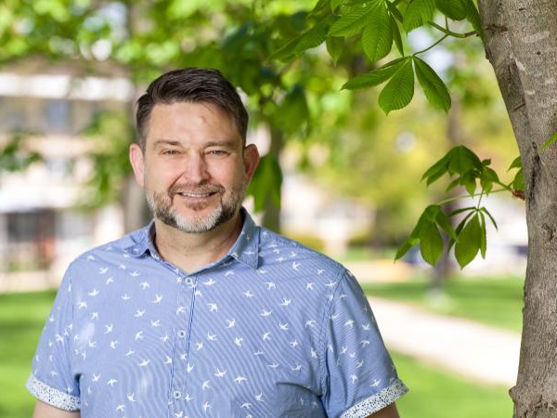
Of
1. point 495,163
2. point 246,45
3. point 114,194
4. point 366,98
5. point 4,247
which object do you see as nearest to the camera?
point 246,45

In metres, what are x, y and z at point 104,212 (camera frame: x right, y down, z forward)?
(-8.64, 0.16, 49.33)

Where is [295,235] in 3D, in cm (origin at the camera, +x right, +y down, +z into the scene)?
(78, 121, 4562)

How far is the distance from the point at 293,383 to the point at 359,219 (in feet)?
188

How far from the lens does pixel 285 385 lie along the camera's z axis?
253 centimetres

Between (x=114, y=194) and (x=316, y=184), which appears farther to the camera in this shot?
(x=316, y=184)

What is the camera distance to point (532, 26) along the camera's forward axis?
2105 millimetres

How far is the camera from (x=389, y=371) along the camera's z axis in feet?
8.45

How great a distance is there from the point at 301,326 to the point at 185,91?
2.27 feet

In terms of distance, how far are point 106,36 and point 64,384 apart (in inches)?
299

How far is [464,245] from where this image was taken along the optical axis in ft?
8.73

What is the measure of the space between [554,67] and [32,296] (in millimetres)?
23390

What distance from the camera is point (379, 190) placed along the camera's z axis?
34547mm

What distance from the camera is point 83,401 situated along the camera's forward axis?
2.70 meters

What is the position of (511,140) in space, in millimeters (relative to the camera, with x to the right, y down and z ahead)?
(5343, -1568, 23021)

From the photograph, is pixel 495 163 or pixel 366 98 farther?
pixel 495 163

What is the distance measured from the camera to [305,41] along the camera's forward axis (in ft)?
8.13

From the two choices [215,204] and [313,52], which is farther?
[313,52]

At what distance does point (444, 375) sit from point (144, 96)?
33.7 feet

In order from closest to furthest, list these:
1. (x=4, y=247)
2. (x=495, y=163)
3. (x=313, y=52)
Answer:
(x=313, y=52) < (x=495, y=163) < (x=4, y=247)

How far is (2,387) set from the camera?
12113 millimetres

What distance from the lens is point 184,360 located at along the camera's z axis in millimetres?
2580

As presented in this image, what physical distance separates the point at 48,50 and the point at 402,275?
2383 centimetres
